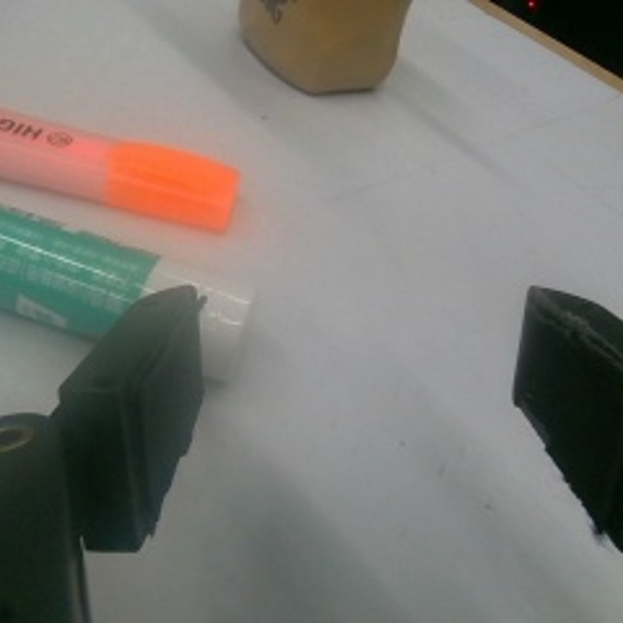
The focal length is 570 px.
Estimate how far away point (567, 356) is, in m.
0.085
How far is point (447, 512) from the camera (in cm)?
14.1
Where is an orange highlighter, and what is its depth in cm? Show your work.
Position in the image: (27, 149)
Endpoints: (29, 185), (45, 122)
Apparent size = √((45 - 29)² + (185 - 122)²) = 65 px
Physical size ≈ 2.1 cm
Depth = focal length · physical size / apparent size = 570 · 2.1 / 65 = 18.4 cm
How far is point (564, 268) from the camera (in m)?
0.225
